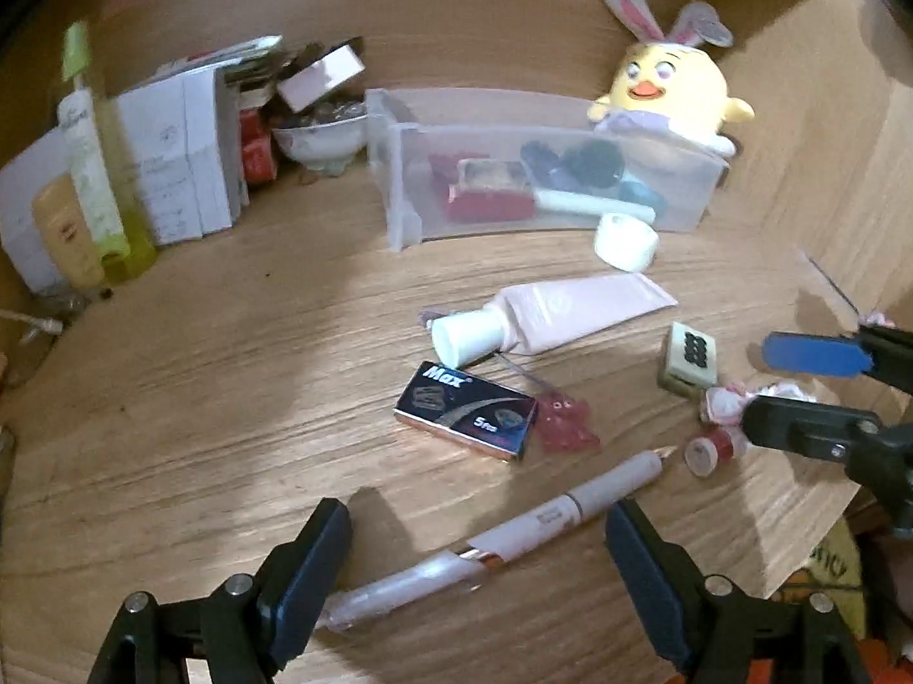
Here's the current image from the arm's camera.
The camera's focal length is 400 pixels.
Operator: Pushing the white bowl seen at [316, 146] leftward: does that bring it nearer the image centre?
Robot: No
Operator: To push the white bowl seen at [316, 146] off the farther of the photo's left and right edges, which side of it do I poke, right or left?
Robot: Left
